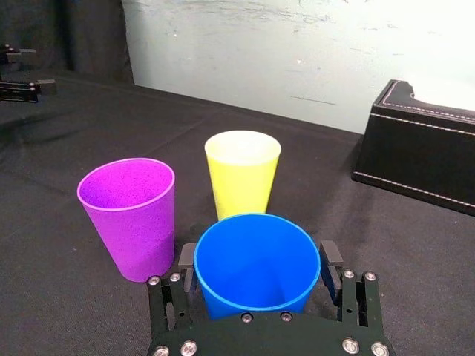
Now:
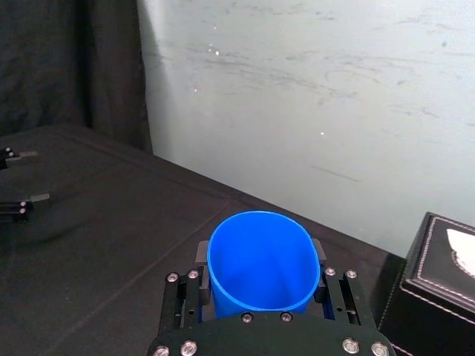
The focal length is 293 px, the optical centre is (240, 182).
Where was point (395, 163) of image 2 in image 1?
[366, 80]
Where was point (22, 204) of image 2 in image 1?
[31, 84]
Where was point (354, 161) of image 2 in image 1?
[329, 84]
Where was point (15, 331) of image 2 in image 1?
[41, 188]
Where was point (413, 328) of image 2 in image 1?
[381, 151]
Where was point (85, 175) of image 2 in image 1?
[78, 100]
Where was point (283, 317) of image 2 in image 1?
on the gripper
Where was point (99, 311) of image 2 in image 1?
hidden
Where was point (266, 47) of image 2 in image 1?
out of view
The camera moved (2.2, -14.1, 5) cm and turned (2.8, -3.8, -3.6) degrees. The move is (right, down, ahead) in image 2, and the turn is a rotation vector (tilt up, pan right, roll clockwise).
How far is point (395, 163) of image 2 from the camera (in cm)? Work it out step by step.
Match in image 1: (366, 80)
Lens distortion: small
Corrected for the turn = (366, 80) rotated by (-2.8, 3.8, 3.6) degrees = (393, 102)
Disparity in y = 102 - 163 = -61 px
Pixels from centre = 102 - 182 = -80 px
Depth = (focal length * move down - pixels from centre * move ahead) / disparity = (293 * (-14.1) - (-80) * 5) / (-61) = (-4131.3 - (-400)) / (-61) = -3731.3 / (-61) = 61.2 cm
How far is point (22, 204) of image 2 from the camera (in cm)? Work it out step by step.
Match in image 1: (31, 84)
Lens distortion: small
Corrected for the turn = (31, 84) rotated by (-2.8, 3.8, 3.6) degrees = (68, 92)
Disparity in y = 92 - 204 = -112 px
Pixels from centre = 92 - 182 = -90 px
Depth = (focal length * move down - pixels from centre * move ahead) / disparity = (293 * (-14.1) - (-90) * 5) / (-112) = (-4131.3 - (-450)) / (-112) = -3681.3 / (-112) = 32.9 cm
